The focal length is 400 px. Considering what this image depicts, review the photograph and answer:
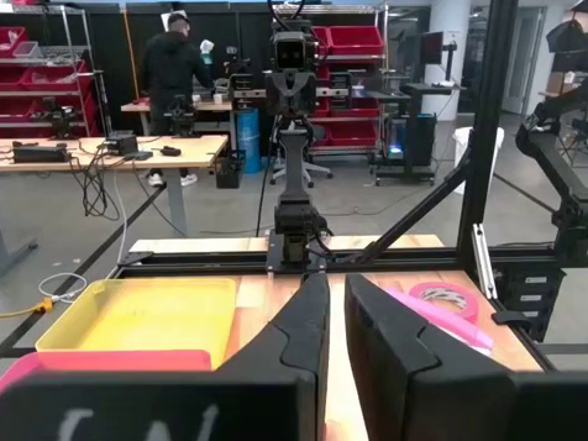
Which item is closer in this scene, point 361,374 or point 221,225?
point 361,374

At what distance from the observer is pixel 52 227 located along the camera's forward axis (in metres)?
3.212

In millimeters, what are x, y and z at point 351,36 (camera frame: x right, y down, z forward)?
(530, -1693, 3675)

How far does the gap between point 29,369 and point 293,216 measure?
19.07 inches

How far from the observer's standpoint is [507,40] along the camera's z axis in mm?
674

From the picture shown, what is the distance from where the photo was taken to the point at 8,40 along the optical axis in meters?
3.808

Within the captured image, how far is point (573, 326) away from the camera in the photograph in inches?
76.44

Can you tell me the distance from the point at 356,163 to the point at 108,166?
10.316 ft

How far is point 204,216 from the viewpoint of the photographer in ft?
10.603

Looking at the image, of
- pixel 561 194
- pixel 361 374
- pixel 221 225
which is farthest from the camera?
pixel 221 225

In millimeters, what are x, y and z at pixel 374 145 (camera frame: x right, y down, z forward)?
(828, -768, 4080)

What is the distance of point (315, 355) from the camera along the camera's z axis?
64 mm

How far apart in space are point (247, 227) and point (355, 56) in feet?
6.282

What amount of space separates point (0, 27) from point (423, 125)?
4076 mm

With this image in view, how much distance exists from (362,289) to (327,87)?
12.947 ft

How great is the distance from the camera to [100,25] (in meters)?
3.982

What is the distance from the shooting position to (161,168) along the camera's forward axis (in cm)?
201.6

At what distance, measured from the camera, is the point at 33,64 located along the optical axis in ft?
12.548

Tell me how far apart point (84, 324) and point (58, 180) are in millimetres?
4322

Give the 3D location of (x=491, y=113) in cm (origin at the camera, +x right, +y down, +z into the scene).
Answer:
(35.9, -19.5, 71.9)

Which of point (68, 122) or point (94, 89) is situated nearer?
point (68, 122)

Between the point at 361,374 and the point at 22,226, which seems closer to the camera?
the point at 361,374

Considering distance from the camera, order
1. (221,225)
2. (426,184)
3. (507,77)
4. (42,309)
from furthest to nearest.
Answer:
(426,184) > (221,225) > (42,309) > (507,77)
